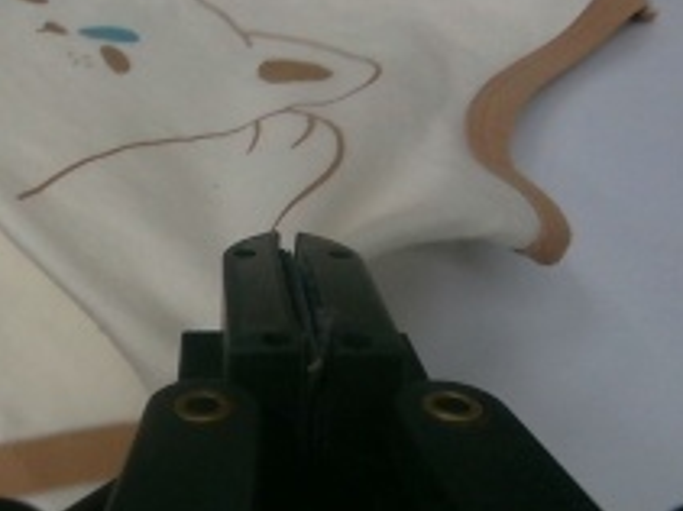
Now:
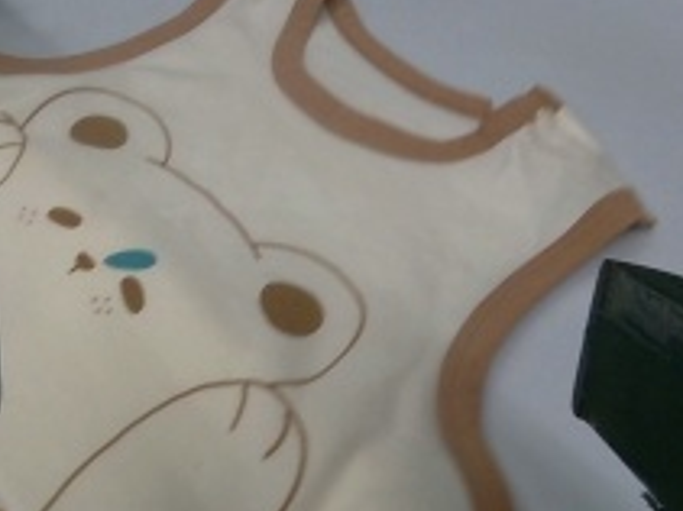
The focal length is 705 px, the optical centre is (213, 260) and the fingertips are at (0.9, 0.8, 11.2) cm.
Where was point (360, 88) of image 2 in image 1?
out of view
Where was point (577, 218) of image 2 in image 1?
[584, 6]
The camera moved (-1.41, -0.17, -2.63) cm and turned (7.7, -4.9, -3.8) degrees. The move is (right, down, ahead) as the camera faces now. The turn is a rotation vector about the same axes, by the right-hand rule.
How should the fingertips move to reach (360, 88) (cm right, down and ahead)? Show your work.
Match in image 1: out of view, so can't triangulate
Depth by eye ≈ 28.7 cm
Right of the camera = (x - centre x) × depth / focal length = (360 - 213) × 28.7 / 705 = 6.0 cm
Down from the camera = (y - centre y) × depth / focal length = (88 - 260) × 28.7 / 705 = -7.0 cm
From the fingertips = (right, down, depth) - fingertips = (6.0, -7.0, 28.7) - (0.9, 0.8, 11.2) = (5.1, -7.8, 17.5) cm
Is that point where the fingertips would close? no
